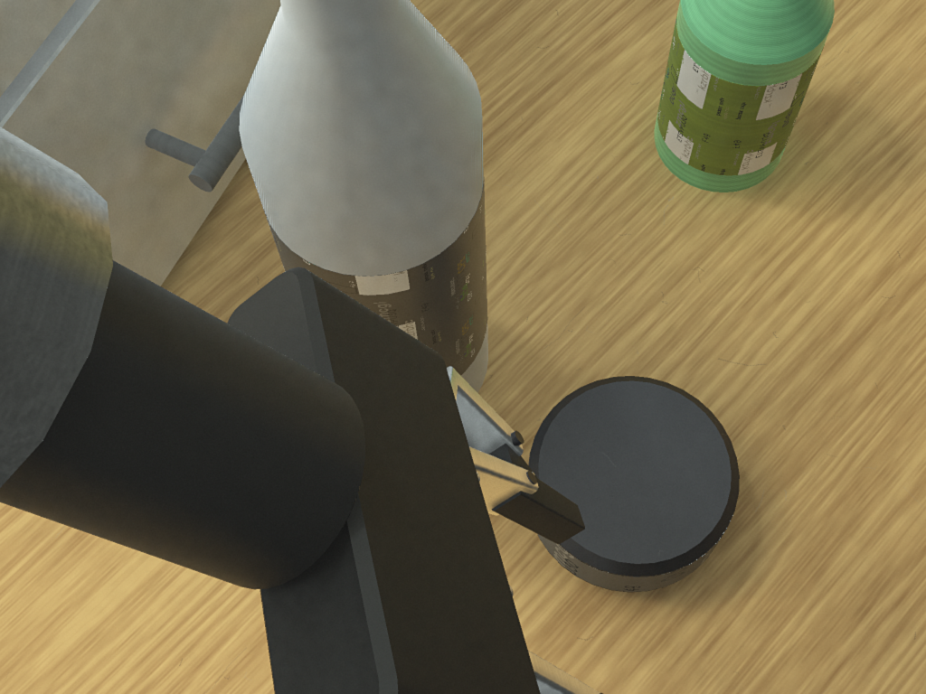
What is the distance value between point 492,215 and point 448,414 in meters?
0.270

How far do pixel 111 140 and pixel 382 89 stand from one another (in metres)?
0.177

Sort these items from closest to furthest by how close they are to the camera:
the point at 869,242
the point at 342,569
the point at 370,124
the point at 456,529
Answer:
the point at 342,569, the point at 456,529, the point at 370,124, the point at 869,242

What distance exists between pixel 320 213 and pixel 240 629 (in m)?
0.213

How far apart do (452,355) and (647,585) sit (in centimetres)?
12.1

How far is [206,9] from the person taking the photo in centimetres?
49.5

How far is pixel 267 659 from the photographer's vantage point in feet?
1.618

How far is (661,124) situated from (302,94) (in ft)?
0.895

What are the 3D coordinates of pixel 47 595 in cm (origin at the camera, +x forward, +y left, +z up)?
(50.7, 17.4, -10.4)

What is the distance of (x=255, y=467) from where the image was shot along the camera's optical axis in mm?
231

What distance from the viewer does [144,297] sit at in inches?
8.63

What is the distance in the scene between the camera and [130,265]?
1.719ft

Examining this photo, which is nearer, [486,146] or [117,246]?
[117,246]

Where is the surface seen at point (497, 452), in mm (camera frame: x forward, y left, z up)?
(366, -11, -32)

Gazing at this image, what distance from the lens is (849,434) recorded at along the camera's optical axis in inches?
20.69

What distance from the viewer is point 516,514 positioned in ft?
1.188

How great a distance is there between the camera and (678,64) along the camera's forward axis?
52.2 centimetres

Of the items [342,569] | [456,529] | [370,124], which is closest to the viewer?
[342,569]

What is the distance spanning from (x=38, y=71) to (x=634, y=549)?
0.918 feet

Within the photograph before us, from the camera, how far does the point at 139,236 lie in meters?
0.521

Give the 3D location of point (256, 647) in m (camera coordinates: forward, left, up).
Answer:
(0.495, 0.085, -0.123)

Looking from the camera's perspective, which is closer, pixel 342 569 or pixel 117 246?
pixel 342 569

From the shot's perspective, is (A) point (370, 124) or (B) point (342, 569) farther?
(A) point (370, 124)
